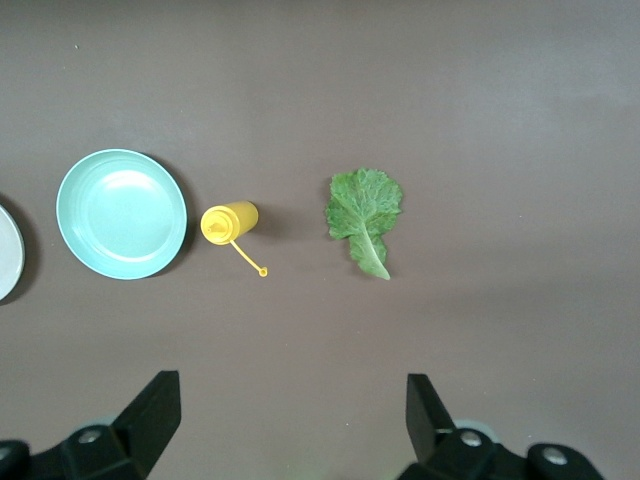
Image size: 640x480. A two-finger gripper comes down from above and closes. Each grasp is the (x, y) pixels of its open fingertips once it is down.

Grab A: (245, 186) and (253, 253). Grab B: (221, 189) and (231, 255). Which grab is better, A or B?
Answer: B

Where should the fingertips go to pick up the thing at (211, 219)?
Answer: [[213, 199], [238, 246]]

